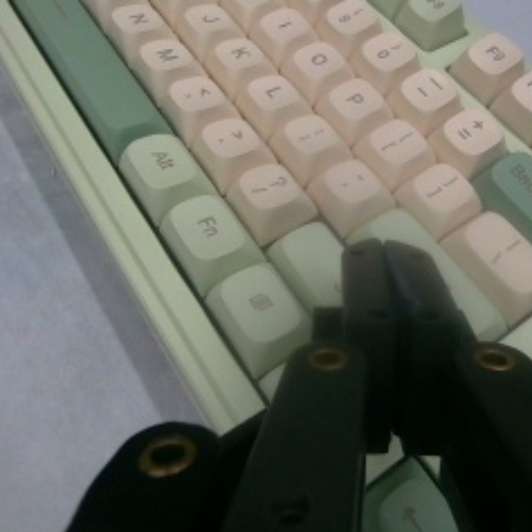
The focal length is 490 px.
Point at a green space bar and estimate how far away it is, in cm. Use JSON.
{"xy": [111, 97], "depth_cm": 13.2}
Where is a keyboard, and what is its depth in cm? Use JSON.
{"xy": [272, 131], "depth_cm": 13.4}
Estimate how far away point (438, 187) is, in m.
0.127
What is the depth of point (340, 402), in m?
0.064
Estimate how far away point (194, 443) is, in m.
0.061
